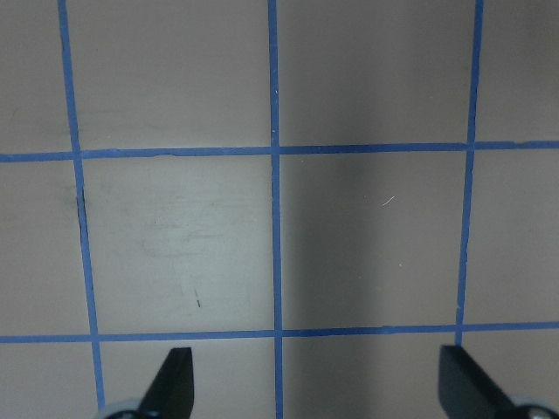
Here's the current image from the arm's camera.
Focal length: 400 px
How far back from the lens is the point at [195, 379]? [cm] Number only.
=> 54.4
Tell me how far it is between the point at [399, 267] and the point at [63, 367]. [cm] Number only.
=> 46.6
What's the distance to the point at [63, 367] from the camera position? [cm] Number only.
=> 53.8
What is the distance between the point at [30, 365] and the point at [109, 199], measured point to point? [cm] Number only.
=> 25.4
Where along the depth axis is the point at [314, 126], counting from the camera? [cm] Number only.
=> 49.6
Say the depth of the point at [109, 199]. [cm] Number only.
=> 50.5
